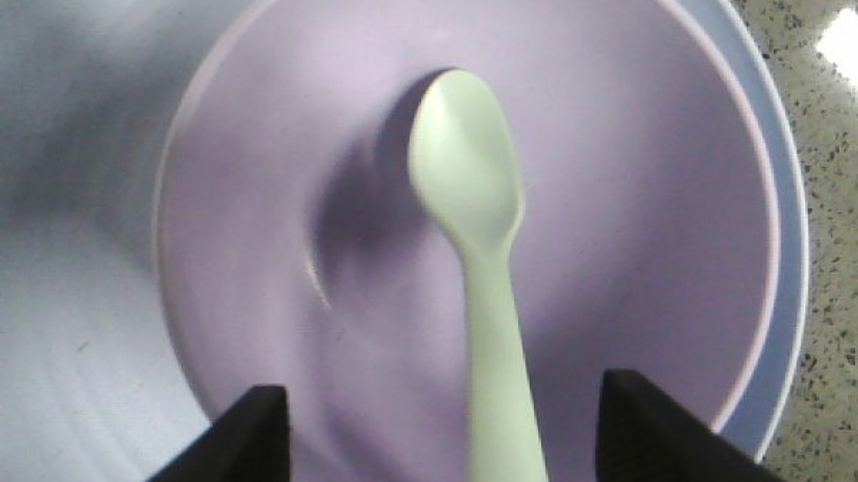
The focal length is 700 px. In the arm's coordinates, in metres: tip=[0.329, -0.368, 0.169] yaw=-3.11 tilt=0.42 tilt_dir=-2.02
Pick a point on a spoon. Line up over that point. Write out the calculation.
Spoon: at (464, 173)
Where the gripper would land: (382, 350)
Offset right in the picture ≈ 0.021 m
Offset up in the picture ≈ 0.049 m
Picture right, in the arm's axes = (cos(yaw), sin(yaw)) = (cos(-3.11), sin(-3.11)) = (-1.000, -0.032)
Picture up, in the arm's axes = (-sin(yaw), cos(yaw)) = (0.032, -1.000)
Move = offset right × picture right + offset up × picture up = 0.021 × (-1.000, -0.032) + 0.049 × (0.032, -1.000) = (-0.019, -0.050) m
Target = tip + move = (0.329, -0.368) + (-0.019, -0.050) = (0.310, -0.418) m
Distance to move = √((-0.019)² + (-0.050)²) = 0.053 m
Lined up before moving (within 0.02 m)? 0.053 ≥ 0.02, so no
